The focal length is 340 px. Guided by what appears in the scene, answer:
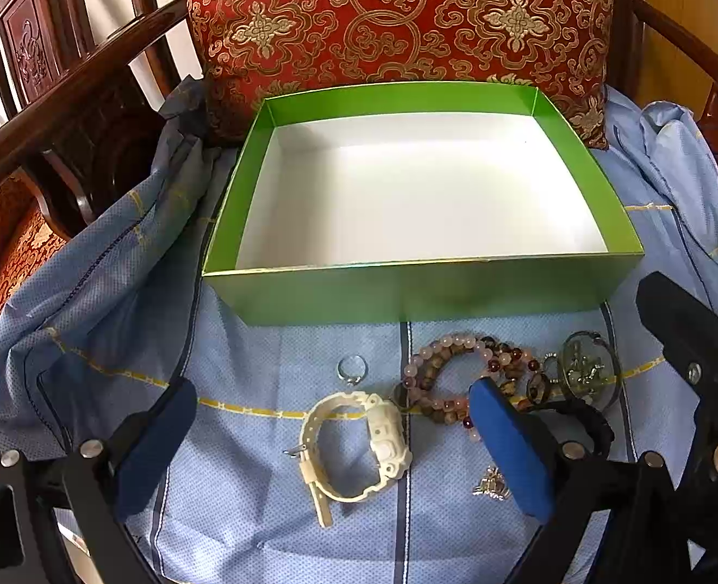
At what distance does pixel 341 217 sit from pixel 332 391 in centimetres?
14.7

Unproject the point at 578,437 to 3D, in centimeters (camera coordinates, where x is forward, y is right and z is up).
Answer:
(17.3, 14.8, -9.6)

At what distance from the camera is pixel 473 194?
0.927 ft

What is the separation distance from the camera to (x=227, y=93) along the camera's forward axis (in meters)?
0.288

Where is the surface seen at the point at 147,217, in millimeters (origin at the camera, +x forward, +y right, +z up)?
(214, -160, 57)

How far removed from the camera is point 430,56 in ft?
0.787

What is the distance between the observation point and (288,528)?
0.160 metres

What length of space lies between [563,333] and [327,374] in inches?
6.85

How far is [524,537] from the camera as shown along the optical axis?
0.143 metres

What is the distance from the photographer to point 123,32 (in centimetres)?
18.9

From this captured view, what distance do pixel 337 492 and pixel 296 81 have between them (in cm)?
33.6

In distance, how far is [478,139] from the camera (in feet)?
1.033

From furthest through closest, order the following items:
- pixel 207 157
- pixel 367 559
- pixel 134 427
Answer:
1. pixel 207 157
2. pixel 367 559
3. pixel 134 427

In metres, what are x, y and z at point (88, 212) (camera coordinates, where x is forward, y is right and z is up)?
(0.206, -0.225, 0.066)

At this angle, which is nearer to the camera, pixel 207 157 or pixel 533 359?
pixel 533 359

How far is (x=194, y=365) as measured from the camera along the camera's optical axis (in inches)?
8.75

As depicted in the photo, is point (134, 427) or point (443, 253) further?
point (443, 253)

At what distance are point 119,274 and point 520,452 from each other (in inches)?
9.76

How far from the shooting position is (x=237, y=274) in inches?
6.93

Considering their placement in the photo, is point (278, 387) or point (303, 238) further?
point (303, 238)

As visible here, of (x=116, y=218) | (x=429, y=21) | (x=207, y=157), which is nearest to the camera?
(x=116, y=218)

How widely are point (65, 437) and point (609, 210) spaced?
0.427 metres

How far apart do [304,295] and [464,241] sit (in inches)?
5.47
